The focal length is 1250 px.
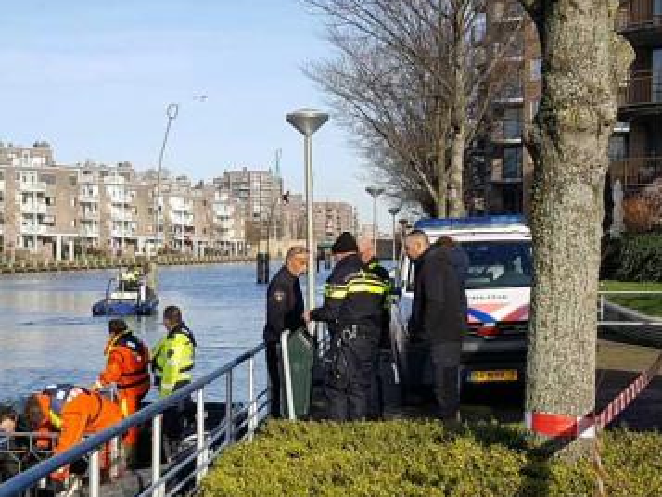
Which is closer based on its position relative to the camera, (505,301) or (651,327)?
(505,301)

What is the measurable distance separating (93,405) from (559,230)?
26.0ft

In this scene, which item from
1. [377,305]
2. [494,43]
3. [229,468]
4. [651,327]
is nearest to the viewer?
[229,468]

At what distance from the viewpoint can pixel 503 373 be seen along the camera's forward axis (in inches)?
598

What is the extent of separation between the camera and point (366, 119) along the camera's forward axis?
134ft

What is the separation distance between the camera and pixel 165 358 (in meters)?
14.1

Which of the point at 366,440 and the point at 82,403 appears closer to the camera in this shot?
the point at 366,440

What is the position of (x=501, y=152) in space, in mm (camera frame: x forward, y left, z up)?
(68468, -9285, 5191)

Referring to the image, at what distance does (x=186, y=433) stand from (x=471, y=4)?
60.2 ft

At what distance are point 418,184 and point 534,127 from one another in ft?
149

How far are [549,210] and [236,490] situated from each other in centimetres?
206

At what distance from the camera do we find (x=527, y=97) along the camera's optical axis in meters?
39.8

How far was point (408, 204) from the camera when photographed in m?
68.5

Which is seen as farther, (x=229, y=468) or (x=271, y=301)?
(x=271, y=301)

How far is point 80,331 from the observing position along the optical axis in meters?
49.3

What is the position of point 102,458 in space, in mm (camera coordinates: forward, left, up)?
(13335, 2461, -2271)

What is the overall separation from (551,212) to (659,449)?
4.07 feet

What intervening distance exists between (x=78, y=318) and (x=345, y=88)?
22.1 metres

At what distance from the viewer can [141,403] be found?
52.7ft

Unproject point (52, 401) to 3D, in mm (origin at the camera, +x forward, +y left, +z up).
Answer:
(13798, 3105, -1707)

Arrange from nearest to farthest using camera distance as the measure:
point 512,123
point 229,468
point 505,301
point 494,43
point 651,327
point 229,468 → point 505,301 → point 651,327 → point 494,43 → point 512,123

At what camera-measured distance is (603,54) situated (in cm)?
592

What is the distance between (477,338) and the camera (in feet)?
50.4
